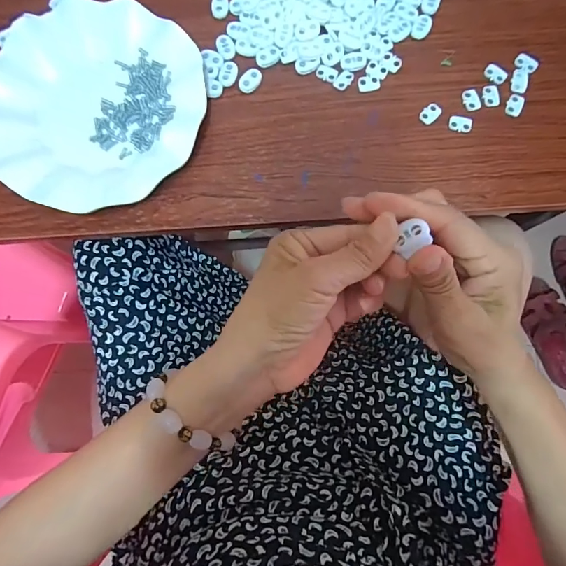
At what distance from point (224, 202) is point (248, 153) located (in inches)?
1.90

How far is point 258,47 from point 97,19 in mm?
144

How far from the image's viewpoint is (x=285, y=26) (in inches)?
14.41

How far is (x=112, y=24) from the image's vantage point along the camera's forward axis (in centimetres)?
36.6

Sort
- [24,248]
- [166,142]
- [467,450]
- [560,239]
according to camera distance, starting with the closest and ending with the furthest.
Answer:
[166,142], [467,450], [24,248], [560,239]

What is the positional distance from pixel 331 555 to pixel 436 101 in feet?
1.24

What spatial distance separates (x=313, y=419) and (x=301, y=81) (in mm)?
347

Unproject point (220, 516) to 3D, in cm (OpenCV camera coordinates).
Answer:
(-5.6, 20.9, 36.3)

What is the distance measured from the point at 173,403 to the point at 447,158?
11.65 inches

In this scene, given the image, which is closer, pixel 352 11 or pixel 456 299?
pixel 456 299

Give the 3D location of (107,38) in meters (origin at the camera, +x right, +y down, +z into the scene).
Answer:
(-0.156, -0.216, 0.368)

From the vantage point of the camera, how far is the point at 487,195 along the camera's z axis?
35.3 centimetres

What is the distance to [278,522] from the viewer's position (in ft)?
1.10

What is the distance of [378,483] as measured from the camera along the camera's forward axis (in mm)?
369

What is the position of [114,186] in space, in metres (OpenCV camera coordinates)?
(-0.139, -0.079, 0.338)

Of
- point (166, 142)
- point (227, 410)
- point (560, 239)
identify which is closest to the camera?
point (227, 410)

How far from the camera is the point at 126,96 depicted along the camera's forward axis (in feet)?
1.19

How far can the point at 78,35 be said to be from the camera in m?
0.37

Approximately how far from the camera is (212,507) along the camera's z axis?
0.36 m

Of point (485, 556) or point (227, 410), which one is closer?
point (227, 410)

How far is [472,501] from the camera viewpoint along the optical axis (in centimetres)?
39.6

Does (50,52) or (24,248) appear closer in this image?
(50,52)

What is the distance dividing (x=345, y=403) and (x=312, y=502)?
117mm
